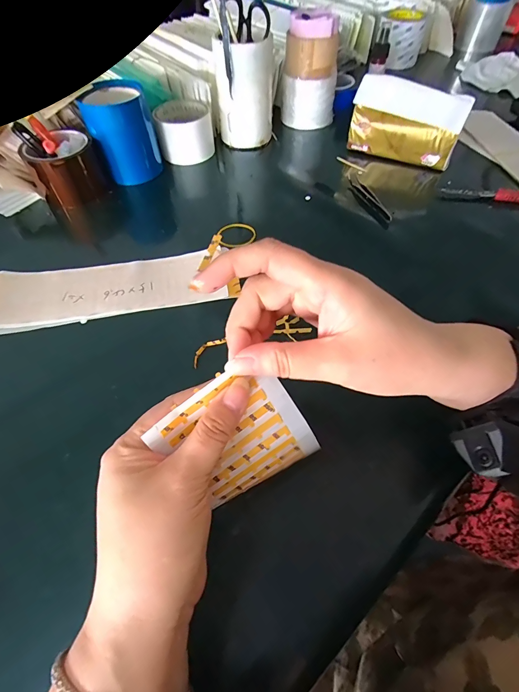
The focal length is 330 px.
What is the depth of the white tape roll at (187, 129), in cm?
53.0
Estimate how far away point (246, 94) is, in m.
0.48
